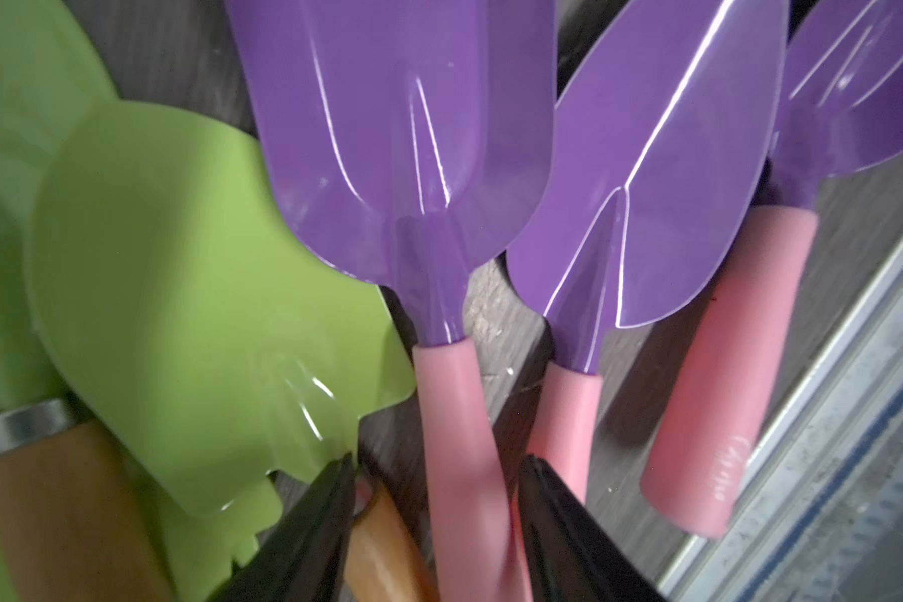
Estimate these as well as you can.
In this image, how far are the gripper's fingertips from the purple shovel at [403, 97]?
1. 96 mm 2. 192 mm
1
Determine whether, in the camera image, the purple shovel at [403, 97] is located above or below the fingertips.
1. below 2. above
2
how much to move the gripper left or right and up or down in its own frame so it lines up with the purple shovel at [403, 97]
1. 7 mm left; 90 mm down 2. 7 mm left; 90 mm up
2
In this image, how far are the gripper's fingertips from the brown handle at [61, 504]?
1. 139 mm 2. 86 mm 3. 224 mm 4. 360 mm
2
